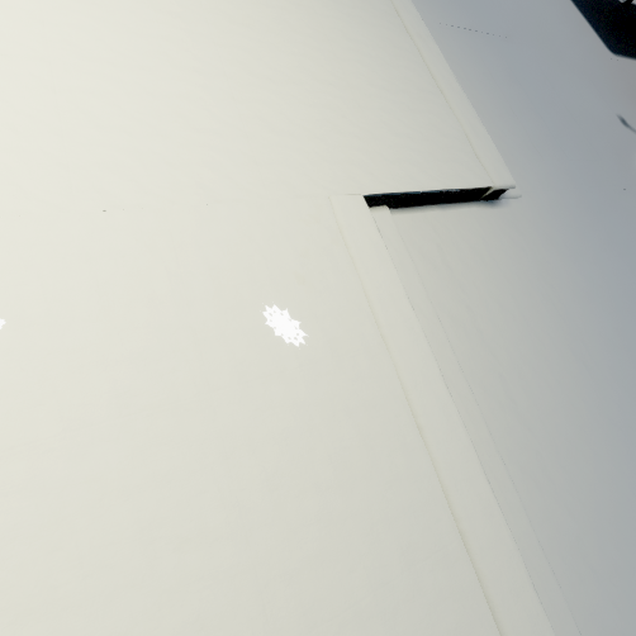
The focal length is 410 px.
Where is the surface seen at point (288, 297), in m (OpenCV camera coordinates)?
(-0.20, -0.15, 2.71)

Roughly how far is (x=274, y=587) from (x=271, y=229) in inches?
82.3

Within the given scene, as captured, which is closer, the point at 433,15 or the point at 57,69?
the point at 57,69

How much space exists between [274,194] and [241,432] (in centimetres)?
170

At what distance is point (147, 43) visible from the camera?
3008mm

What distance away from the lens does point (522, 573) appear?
264cm

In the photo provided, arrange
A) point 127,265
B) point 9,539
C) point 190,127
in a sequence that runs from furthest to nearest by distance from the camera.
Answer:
point 190,127 → point 127,265 → point 9,539

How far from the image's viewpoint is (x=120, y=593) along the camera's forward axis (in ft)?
6.16

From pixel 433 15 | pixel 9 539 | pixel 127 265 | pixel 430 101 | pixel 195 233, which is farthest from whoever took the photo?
pixel 433 15

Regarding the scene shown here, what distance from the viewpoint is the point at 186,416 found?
223cm

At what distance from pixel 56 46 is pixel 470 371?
3.99 meters

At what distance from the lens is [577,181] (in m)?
5.35

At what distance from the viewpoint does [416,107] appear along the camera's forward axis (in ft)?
13.4

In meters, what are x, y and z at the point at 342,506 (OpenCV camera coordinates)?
(0.14, 1.05, 2.38)

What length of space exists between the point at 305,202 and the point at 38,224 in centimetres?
174

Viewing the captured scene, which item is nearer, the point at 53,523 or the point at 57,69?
the point at 53,523

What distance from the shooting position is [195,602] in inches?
77.9

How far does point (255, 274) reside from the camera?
2680mm

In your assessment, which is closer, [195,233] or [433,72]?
[195,233]

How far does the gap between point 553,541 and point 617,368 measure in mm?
2021

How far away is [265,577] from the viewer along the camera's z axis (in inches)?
83.6

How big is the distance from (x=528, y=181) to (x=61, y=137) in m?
4.88

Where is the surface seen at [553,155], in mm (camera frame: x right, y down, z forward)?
(3179, -2220, 5361)
